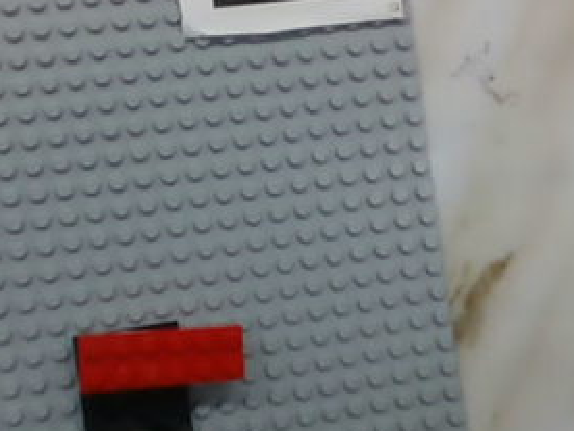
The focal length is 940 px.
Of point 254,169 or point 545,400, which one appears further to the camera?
point 545,400

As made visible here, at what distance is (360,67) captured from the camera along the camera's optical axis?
29.9 centimetres

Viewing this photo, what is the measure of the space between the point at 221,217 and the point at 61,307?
56 millimetres

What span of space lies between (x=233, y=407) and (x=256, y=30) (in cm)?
11.6

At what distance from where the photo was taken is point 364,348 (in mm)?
299

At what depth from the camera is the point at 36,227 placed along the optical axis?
274 millimetres

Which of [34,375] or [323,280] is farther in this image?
[323,280]

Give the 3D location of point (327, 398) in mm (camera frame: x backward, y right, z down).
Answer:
(-297, 13, 57)

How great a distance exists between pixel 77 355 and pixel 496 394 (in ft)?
0.45

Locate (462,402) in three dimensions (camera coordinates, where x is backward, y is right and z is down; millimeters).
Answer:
(-307, 56, 60)

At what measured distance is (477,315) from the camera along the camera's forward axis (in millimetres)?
310

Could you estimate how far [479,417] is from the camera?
1.015 feet

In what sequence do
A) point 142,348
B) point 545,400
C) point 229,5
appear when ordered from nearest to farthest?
1. point 142,348
2. point 229,5
3. point 545,400

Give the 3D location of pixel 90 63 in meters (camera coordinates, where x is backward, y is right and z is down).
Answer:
(-0.280, -0.059, -0.046)

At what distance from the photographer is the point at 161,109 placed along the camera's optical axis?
0.28 metres

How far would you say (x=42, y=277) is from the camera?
0.27 metres

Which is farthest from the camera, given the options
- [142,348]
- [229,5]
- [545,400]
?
[545,400]

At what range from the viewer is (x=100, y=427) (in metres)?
0.27

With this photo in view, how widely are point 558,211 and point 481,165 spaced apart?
1.20 inches

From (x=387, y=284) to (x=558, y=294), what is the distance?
5.9cm

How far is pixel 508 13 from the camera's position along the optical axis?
314mm

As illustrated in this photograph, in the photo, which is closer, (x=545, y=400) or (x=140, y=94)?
(x=140, y=94)
